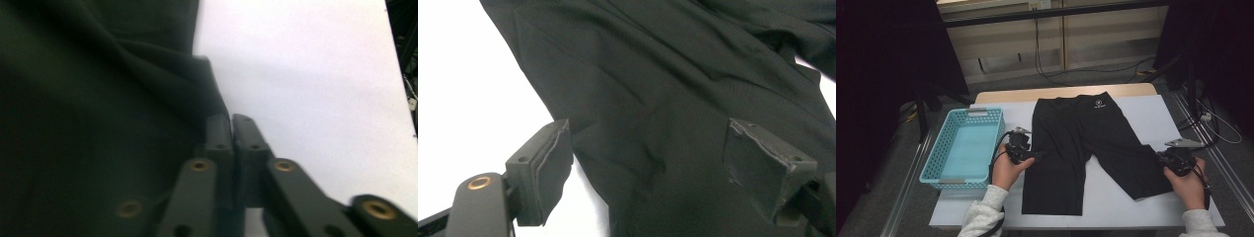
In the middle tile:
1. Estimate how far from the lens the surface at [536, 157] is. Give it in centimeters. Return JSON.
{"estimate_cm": 6.5}
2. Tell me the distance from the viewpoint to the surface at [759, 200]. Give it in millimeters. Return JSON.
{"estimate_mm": 75}
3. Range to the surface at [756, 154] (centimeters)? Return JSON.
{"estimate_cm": 7.5}
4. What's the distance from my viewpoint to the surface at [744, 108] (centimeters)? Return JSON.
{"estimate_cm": 21.4}
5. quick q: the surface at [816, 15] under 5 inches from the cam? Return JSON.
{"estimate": false}
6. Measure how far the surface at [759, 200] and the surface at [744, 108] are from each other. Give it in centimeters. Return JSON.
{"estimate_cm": 16.1}
